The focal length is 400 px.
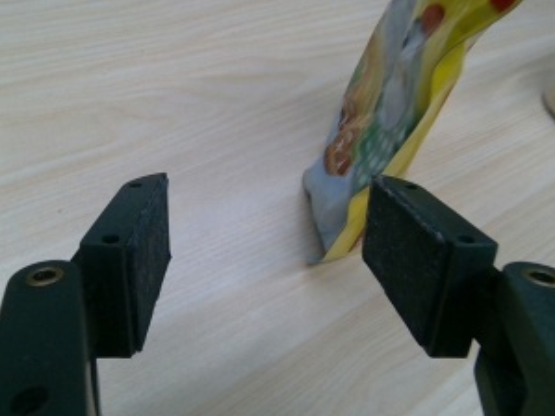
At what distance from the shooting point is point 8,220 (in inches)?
6.10

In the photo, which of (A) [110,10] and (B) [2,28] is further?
(A) [110,10]

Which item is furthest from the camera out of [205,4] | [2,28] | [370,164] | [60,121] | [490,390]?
[205,4]

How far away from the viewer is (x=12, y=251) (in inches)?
5.81

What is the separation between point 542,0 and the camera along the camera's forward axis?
0.411m

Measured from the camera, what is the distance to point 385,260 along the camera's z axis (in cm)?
10.2

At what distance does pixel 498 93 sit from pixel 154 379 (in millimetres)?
287

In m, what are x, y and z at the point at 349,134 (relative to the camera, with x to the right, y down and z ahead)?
(0.030, -0.031, 0.173)

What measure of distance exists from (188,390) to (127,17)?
0.230 meters

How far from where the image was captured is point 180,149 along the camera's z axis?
0.198 meters

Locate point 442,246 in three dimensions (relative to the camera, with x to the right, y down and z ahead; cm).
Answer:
(3.1, 0.7, 7.9)

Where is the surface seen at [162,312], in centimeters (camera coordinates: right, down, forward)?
(-4.4, 4.0, 14.9)

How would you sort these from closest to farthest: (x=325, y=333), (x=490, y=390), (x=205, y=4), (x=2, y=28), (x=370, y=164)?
(x=490, y=390) < (x=370, y=164) < (x=325, y=333) < (x=2, y=28) < (x=205, y=4)

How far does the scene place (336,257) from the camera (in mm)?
171

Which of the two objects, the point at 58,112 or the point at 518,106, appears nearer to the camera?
the point at 58,112

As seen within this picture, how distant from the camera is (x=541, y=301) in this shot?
0.069 metres

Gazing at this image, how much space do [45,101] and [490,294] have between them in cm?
21.0

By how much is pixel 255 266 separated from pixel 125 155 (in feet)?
0.271

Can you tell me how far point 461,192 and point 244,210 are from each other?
121mm

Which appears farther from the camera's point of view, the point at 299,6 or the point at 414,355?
the point at 299,6

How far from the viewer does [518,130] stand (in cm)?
27.2

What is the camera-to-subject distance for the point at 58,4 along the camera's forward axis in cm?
24.5

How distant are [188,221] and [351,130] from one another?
8.0 cm
